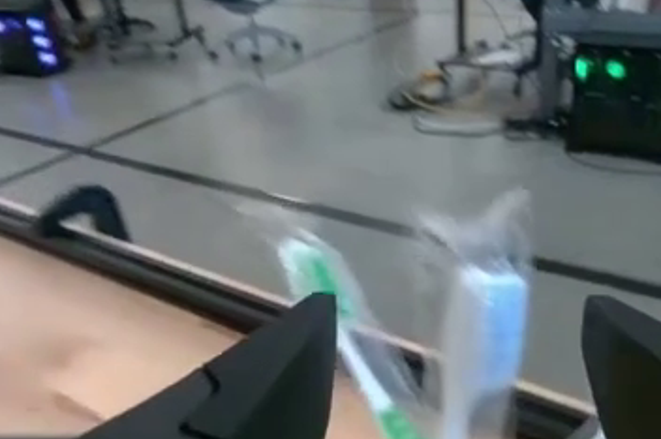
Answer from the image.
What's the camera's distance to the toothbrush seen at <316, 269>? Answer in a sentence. Along the camera's viewing axis, the toothbrush seen at <316, 269> is 0.191 metres out.
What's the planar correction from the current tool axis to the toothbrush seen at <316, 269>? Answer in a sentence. Aligning the claw with the toothbrush seen at <316, 269> in the tool frame takes 0.037 metres left and 0.028 metres down.
